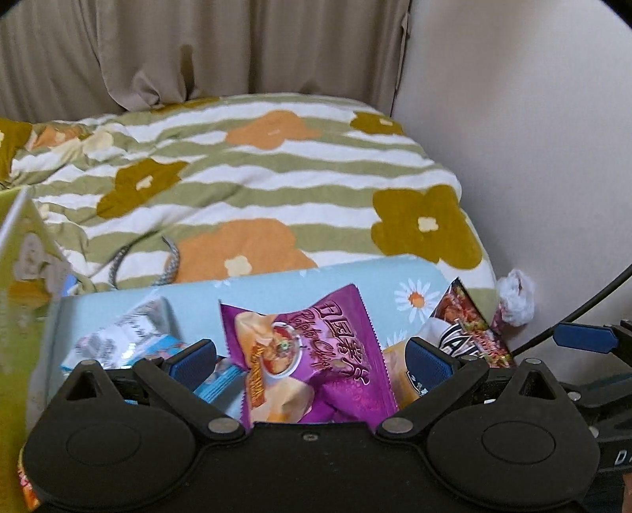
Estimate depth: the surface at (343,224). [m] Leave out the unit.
0.595

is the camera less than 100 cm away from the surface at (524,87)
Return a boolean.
True

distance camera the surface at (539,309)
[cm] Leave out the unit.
62.7

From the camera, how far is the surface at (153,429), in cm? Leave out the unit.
5.3

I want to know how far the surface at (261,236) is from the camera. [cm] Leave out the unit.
55.5

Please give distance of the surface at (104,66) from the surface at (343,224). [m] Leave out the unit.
1.063

